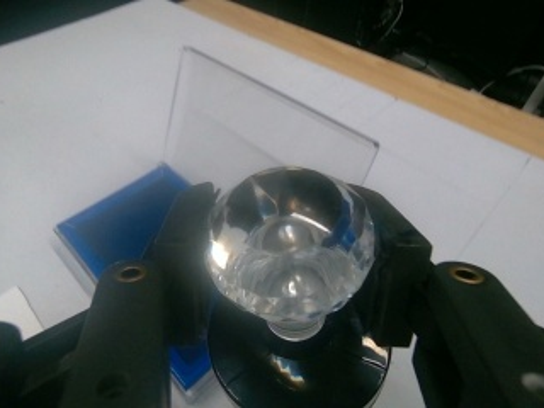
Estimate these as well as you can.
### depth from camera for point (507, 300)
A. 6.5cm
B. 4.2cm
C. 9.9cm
A

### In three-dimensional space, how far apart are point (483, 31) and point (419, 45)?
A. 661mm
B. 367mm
B

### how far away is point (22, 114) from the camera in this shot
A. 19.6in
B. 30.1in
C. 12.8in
C

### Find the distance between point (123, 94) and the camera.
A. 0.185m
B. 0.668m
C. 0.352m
C

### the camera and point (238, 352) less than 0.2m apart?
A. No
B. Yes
B

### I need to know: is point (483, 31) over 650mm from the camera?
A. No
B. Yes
B

